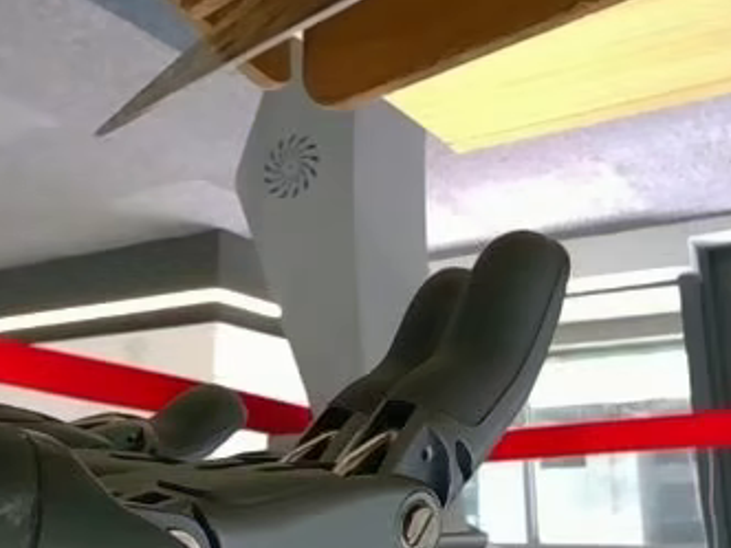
### Relative to pixel (359, 258), how far back does pixel (714, 269) sit? Roughly is fine.
2.2 m

### Estimate depth: pixel (285, 269). Roughly is fine.
1.3 m

### Pixel (366, 302) further away than pixel (27, 78)? Answer yes or no.
no

### Find the distance between pixel (5, 117) and the camera. Roughly is fine.
2.4 m

### For this image, determine the depth of pixel (293, 201). Roughly is fine.
1.3 m

### Find the distance between pixel (5, 117) and pixel (366, 302). Roughly is fine.
1.6 m

